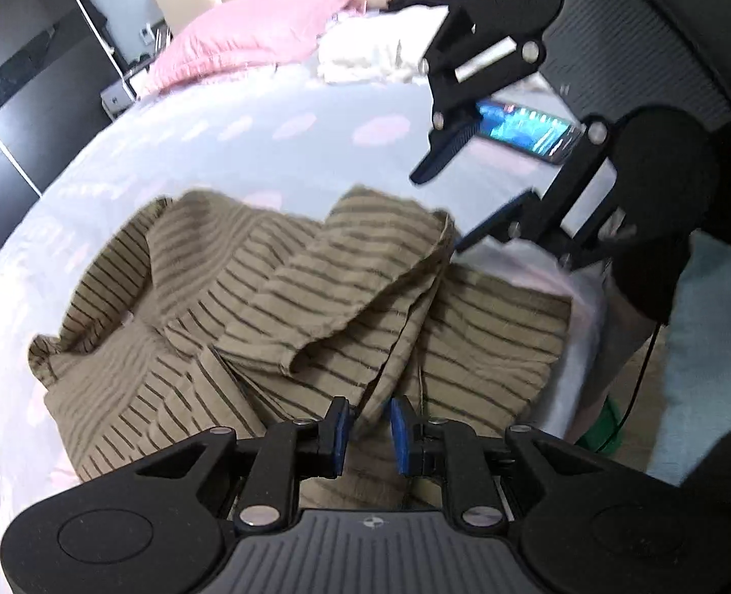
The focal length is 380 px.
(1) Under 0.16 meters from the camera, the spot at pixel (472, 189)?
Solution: no
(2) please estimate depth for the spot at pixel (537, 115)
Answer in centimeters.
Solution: 32.1
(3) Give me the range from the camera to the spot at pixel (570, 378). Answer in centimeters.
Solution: 17.8
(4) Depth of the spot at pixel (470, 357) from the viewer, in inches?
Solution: 7.3
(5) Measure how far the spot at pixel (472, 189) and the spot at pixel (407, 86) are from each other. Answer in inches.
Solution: 10.0
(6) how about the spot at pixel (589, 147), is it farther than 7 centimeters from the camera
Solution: yes
